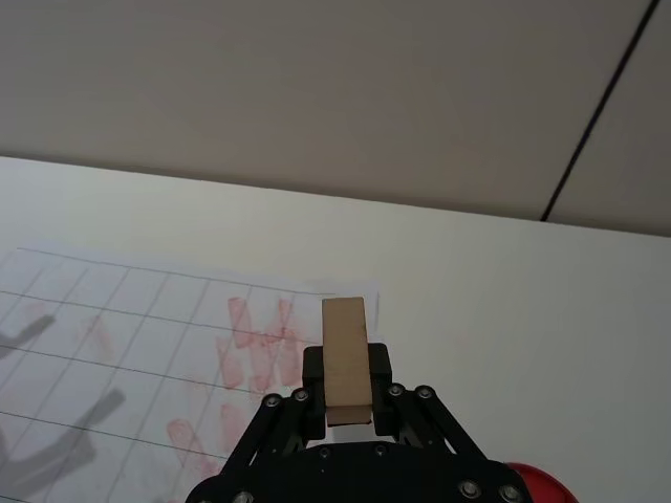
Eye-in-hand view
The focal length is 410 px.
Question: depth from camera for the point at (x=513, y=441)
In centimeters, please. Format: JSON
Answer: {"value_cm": 24.7}

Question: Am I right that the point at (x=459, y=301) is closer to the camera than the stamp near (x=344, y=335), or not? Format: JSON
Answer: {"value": false}

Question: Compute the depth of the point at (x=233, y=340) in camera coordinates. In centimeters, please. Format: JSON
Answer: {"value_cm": 28.7}

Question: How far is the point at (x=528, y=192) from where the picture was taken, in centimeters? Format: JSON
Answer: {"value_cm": 34.4}

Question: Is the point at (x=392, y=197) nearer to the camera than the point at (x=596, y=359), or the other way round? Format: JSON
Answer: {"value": "point at (x=596, y=359)"}

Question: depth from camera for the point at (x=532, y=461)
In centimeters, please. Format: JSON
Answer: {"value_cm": 24.0}

